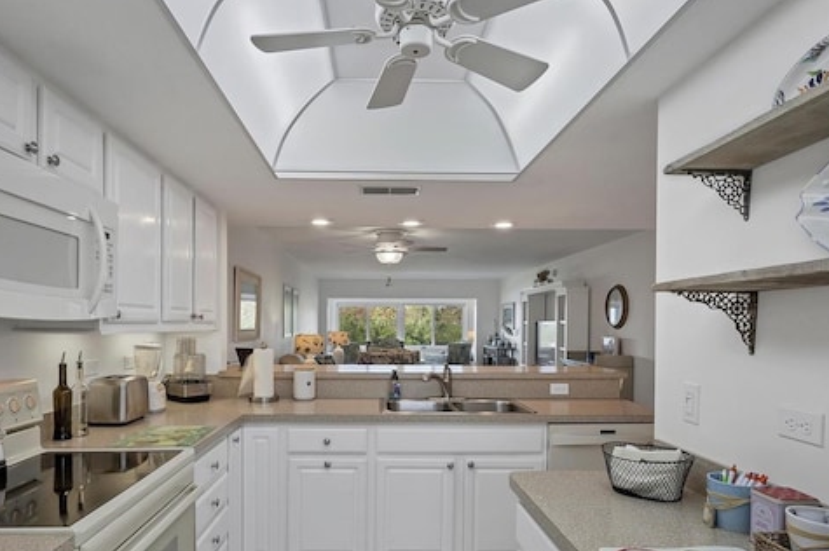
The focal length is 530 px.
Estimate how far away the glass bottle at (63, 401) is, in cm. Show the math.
Endpoints: (63, 352), (62, 440)
True size ≈ 34.7 cm
Size in the image = √((63 − 62)² + (440 − 352)²) = 88 px
Depth = focal length × true size ÷ size in the image = 530 × 34.7 ÷ 88 = 209.0 cm
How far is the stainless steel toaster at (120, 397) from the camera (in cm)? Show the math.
Endpoints: (84, 400), (148, 400)
True size ≈ 28.4 cm
Size in the image = 148 − 84 = 64 px
Depth = focal length × true size ÷ size in the image = 530 × 28.4 ÷ 64 = 235.2 cm
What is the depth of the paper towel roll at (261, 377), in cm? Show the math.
Endpoints: (262, 347), (263, 401)
True size ≈ 30.7 cm
Size in the image = √((263 − 262)² + (401 − 347)²) = 54 px
Depth = focal length × true size ÷ size in the image = 530 × 30.7 ÷ 54 = 301.3 cm
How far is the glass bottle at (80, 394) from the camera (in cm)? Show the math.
Endpoints: (79, 351), (80, 437)
True size ≈ 35.5 cm
Size in the image = √((80 − 79)² + (437 − 351)²) = 86 px
Depth = focal length × true size ÷ size in the image = 530 × 35.5 ÷ 86 = 218.8 cm
